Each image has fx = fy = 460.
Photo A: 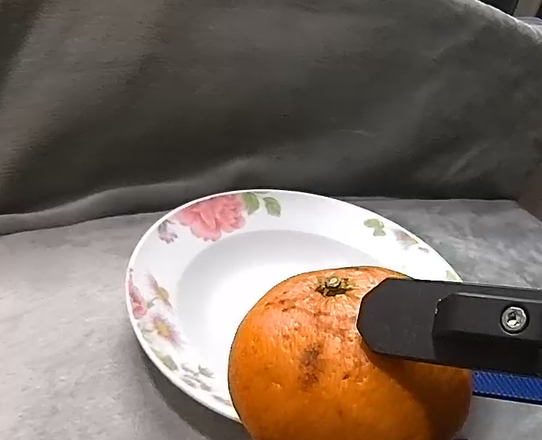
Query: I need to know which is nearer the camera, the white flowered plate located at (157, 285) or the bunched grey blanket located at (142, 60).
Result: The white flowered plate.
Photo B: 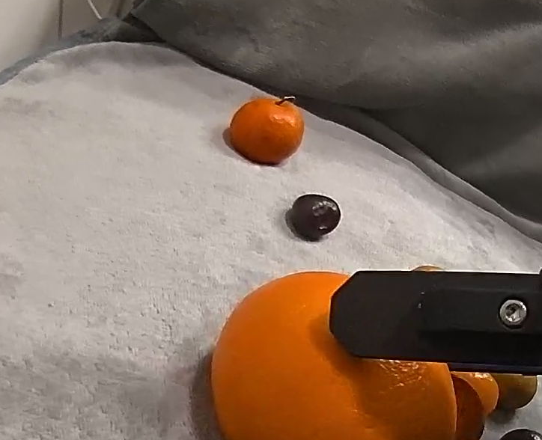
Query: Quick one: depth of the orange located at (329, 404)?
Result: 9.2 cm.
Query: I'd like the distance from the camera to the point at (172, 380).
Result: 13.4 cm.
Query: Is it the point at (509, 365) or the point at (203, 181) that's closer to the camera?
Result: The point at (509, 365).
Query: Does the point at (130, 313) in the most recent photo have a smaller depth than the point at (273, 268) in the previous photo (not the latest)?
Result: Yes.
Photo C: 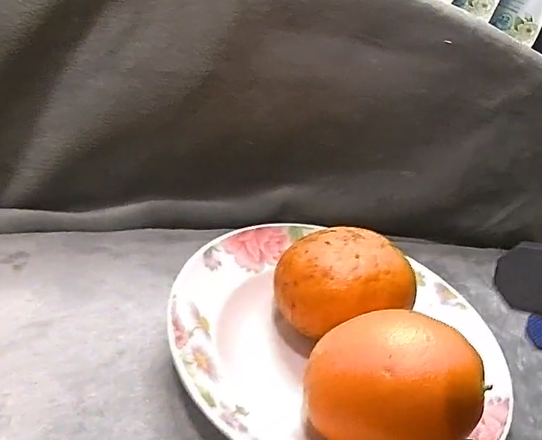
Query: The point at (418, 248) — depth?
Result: 36.5 cm.
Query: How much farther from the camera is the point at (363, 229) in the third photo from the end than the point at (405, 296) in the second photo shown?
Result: 20.0 cm.
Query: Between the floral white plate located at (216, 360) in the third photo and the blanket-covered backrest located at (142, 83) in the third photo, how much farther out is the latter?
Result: 6.1 cm.
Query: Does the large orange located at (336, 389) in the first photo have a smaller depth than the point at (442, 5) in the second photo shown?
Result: Yes.
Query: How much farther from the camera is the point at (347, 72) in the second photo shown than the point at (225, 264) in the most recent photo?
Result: 6.9 cm.
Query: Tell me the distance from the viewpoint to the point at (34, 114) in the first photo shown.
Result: 25.6 cm.
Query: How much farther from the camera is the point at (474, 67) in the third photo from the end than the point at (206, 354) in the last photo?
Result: 16.4 cm.
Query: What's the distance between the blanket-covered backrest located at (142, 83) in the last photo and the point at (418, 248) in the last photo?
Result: 24.8 cm.
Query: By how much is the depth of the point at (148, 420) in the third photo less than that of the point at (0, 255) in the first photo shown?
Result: 7.1 cm.
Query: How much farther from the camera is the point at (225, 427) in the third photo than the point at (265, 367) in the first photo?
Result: 4.1 cm.
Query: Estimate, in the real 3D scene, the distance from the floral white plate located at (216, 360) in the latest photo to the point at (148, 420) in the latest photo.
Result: 4.1 cm.
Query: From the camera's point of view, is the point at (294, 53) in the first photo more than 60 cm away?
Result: No.
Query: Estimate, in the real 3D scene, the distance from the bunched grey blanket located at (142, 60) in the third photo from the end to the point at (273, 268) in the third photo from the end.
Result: 15.1 cm.
